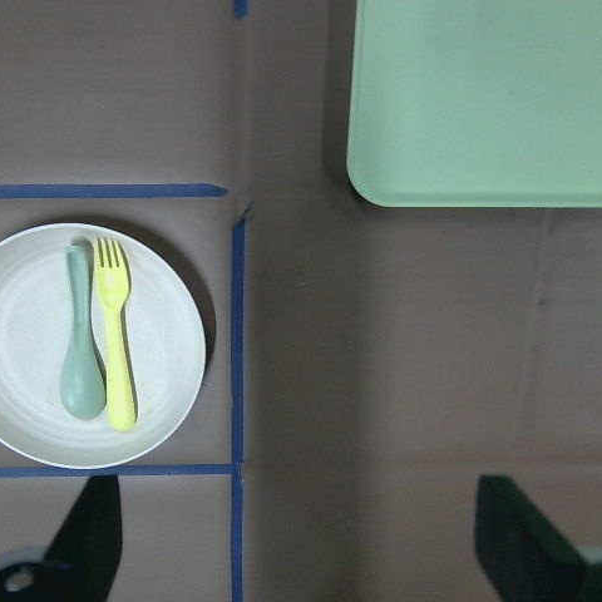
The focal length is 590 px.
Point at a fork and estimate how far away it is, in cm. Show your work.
Location: (113, 285)
Edges: (110, 239), (121, 431)
Apparent size = sqrt((121 - 110)^2 + (431 - 239)^2) = 192 px
Actual size ≈ 16.3 cm
Distance = focal length * actual size / apparent size = 590 * 16.3 / 192 = 50.1 cm
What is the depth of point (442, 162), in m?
0.44
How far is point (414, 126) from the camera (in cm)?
43.7
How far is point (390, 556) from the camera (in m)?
0.54
